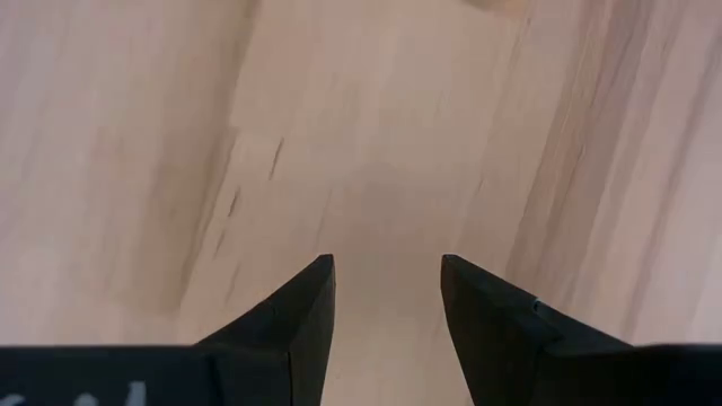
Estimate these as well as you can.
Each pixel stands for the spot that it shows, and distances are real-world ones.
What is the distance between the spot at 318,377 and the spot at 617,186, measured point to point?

About 12.6 cm.

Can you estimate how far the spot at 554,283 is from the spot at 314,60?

About 12.0 cm.

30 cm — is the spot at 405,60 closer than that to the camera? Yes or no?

Yes.

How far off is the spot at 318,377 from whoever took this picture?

About 8.1 cm.

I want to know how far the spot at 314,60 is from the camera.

About 13.1 cm.

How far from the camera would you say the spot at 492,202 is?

About 13.3 cm.

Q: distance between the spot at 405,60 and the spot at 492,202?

About 6.1 cm.

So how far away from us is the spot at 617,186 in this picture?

About 13.4 cm.

